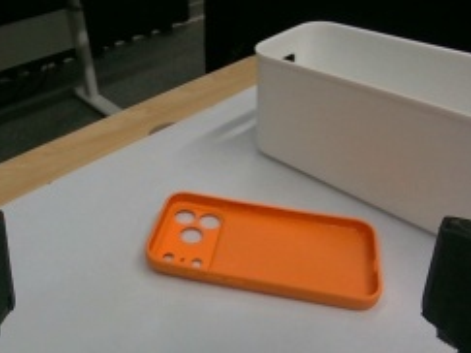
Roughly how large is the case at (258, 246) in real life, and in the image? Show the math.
True size ≈ 15.6 cm
Opposite edges: (153, 227), (378, 268)
Size in the image = sqrt((378 - 153)^2 + (268 - 227)^2) = 229 px
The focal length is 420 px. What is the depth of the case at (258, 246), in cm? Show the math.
Distance from the camera = focal length * true size / size in the image = 420 * 15.6 / 229 = 28.6 cm
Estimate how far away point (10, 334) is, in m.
0.256
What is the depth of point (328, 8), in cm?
104.5
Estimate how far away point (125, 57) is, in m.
2.295
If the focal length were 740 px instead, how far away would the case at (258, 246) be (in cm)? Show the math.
Distance from the camera = focal length * true size / size in the image = 740 * 15.6 / 229 = 50.4 cm
